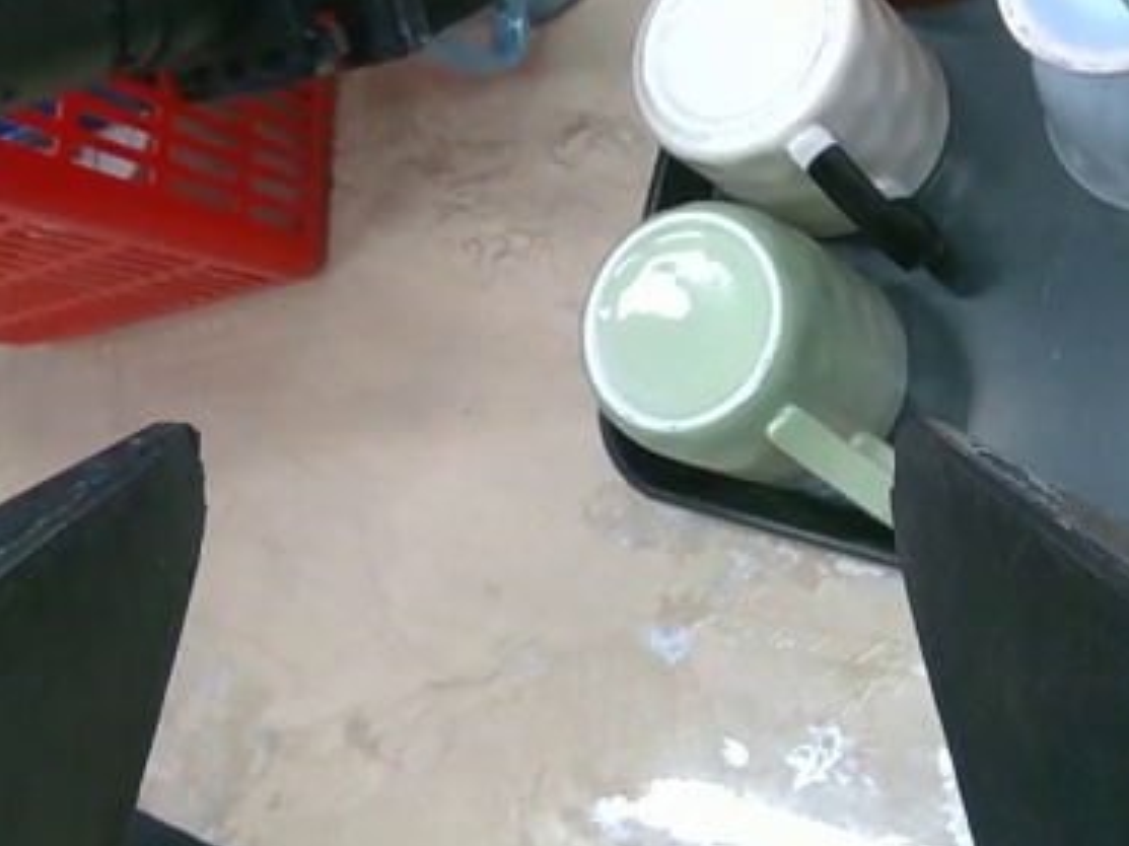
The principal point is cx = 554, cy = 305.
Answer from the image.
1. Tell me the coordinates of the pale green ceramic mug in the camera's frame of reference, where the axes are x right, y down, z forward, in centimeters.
(5.7, 1.5, 36.0)
